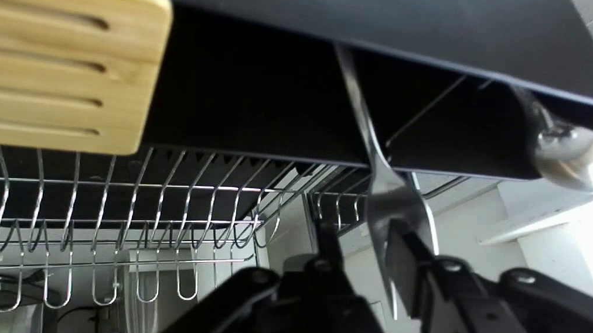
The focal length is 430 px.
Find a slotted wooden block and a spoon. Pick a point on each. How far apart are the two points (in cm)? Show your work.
Slotted wooden block: pixel (34, 62), depth ≈ 9.4 cm
Spoon: pixel (581, 158), depth ≈ 19.5 cm
Gap across the image ≈ 19.0 cm
Depth gap = 19.5 - 9.4 = 10.1 cm
Straight-line distance = sqrt(gap across the image^2 + depth gap^2) = sqrt(19.0^2 + 10.1^2) = 21.5 cm
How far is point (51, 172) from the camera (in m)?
0.345
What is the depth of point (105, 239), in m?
0.521
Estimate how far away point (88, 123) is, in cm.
11.6
